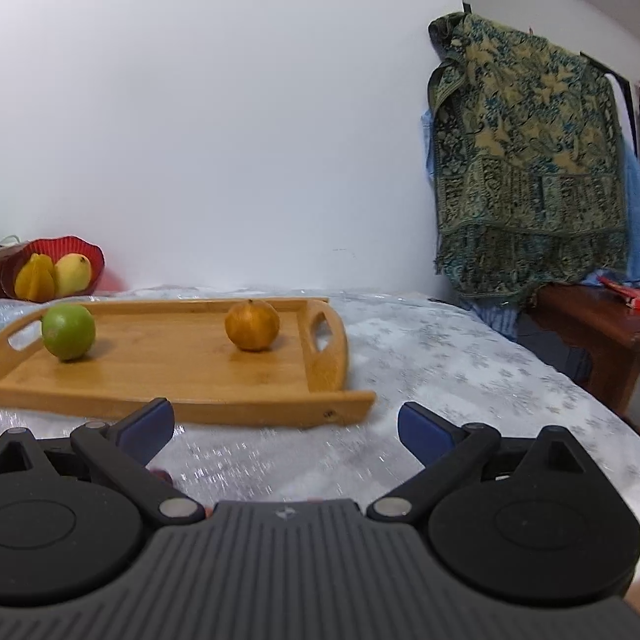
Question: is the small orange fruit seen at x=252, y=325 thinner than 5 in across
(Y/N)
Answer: Y.

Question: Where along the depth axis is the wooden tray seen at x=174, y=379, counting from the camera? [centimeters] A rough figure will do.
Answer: 31

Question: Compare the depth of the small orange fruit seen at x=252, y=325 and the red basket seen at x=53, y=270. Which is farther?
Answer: red basket

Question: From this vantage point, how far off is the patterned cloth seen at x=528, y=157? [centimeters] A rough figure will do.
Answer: 63

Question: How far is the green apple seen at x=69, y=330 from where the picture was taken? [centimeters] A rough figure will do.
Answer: 31

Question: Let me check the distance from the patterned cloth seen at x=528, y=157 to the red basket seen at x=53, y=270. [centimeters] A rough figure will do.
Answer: 99

